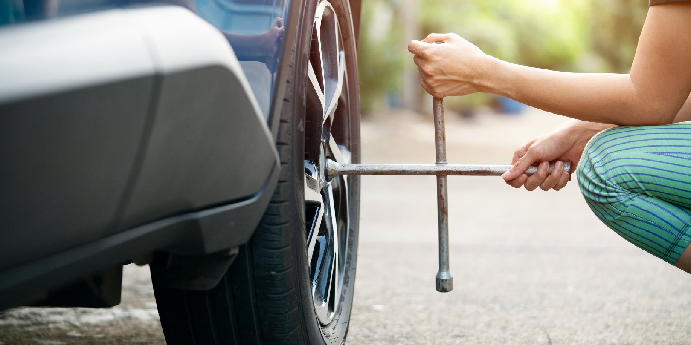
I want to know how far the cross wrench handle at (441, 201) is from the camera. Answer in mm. 1497 millimeters
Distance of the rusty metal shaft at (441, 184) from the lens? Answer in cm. 150.1 centimeters
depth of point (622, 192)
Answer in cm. 137.7 centimeters
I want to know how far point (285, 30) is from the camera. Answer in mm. 1215 millimeters
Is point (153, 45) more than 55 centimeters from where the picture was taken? yes
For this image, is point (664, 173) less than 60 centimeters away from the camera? no
